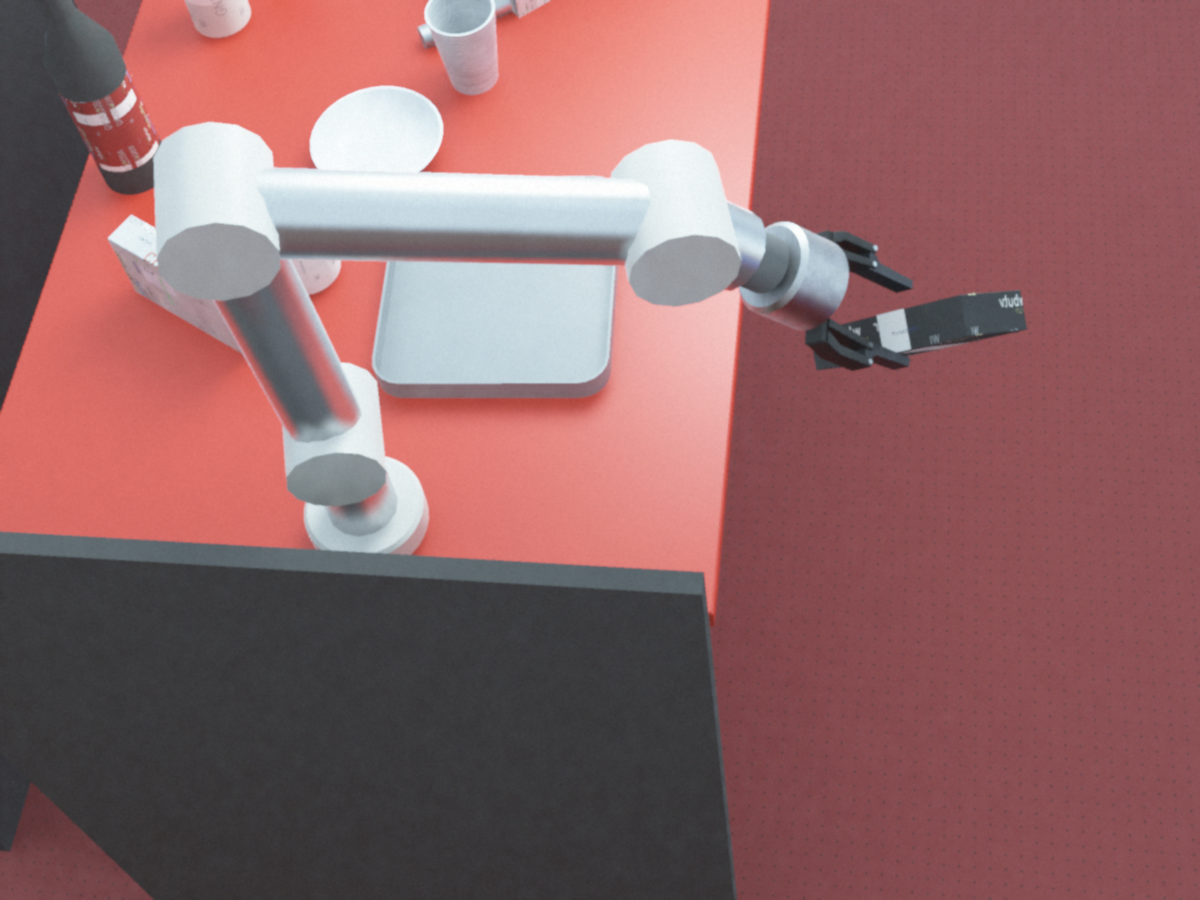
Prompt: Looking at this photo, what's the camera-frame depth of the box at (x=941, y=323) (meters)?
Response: 1.50 metres

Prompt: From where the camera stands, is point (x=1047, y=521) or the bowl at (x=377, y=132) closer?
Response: the bowl at (x=377, y=132)

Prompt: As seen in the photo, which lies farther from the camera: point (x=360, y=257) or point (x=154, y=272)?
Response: point (x=154, y=272)

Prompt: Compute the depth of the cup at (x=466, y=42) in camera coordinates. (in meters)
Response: 1.90 metres

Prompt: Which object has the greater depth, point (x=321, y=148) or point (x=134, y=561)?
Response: point (x=321, y=148)

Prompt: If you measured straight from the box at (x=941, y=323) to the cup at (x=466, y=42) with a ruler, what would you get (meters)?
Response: 0.68 metres

